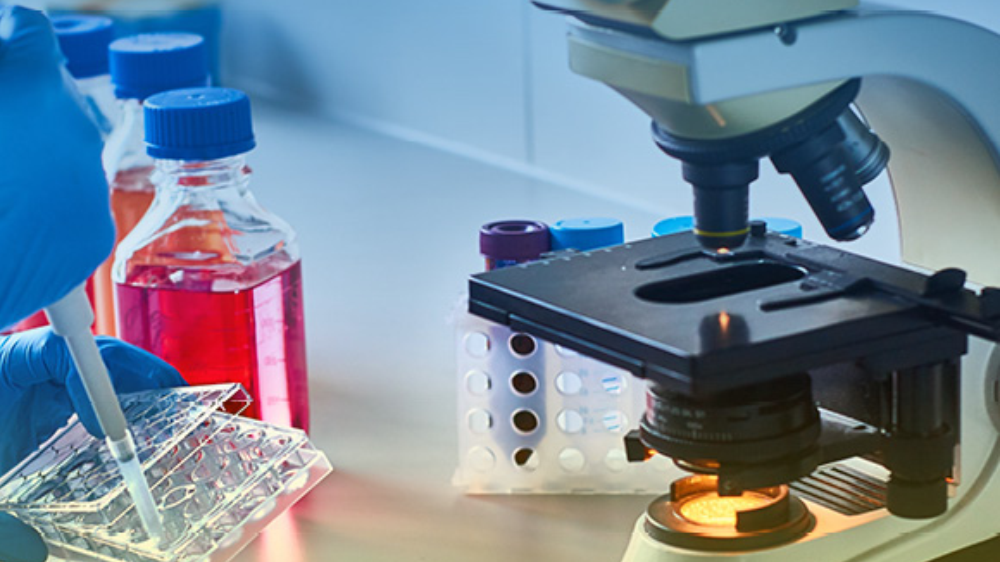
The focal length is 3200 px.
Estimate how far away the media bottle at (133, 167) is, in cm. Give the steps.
Opposite edges: (137, 34), (116, 335)
Actual size ≈ 16.2 cm
Size in pixels = sqrt((137 - 116)^2 + (335 - 34)^2) = 302 px
Distance from the camera = focal length * actual size / size in pixels = 3200 * 16.2 / 302 = 171.7 cm
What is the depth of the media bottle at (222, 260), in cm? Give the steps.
Opposite edges: (230, 89), (250, 417)
Actual size ≈ 16.6 cm
Size in pixels = sqrt((250 - 230)^2 + (417 - 89)^2) = 329 px
Distance from the camera = focal length * actual size / size in pixels = 3200 * 16.6 / 329 = 161.5 cm
